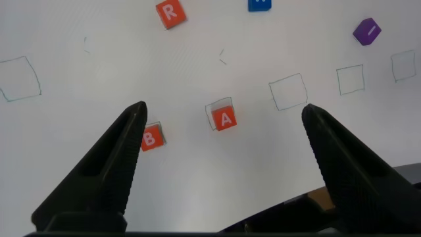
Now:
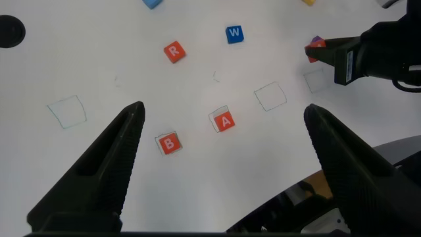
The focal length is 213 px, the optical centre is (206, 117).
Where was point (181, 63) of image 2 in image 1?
[178, 31]
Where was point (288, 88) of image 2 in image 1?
[313, 85]
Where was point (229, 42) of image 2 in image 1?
[249, 10]
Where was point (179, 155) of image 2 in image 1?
[162, 152]
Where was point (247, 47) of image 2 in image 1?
[272, 20]
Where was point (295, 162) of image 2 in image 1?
[300, 175]
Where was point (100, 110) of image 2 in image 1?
[60, 83]
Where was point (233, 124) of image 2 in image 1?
[234, 124]
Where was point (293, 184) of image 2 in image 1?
[291, 198]
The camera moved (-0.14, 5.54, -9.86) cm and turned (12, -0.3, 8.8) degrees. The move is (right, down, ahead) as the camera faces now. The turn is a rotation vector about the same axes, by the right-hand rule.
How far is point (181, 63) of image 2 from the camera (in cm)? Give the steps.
In image 1: (178, 31)
Lens distortion: small
With the camera's turn undone = (178, 31) rotated by (-12, 0.3, -8.8) degrees = (172, 84)
Disparity in y = 84 − 63 = 21 px
Pixels from centre = 84 − 117 = -33 px
Depth = (focal length × move down − pixels from centre × move ahead) ÷ disparity = (213 × 5.54 − (-33) × (-9.86)) ÷ 21 = (1180.02 − 325.38) ÷ 21 = 854.64 ÷ 21 = 40.7 cm
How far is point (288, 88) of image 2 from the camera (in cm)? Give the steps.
In image 1: (313, 85)
Lens distortion: small
With the camera's turn undone = (313, 85) rotated by (-12, 0.3, -8.8) degrees = (310, 114)
Disparity in y = 114 − 88 = 26 px
Pixels from centre = 114 − 117 = -3 px
Depth = (focal length × move down − pixels from centre × move ahead) ÷ disparity = (213 × 5.54 − (-3) × (-9.86)) ÷ 26 = (1180.02 − 29.58) ÷ 26 = 1150.44 ÷ 26 = 44.2 cm
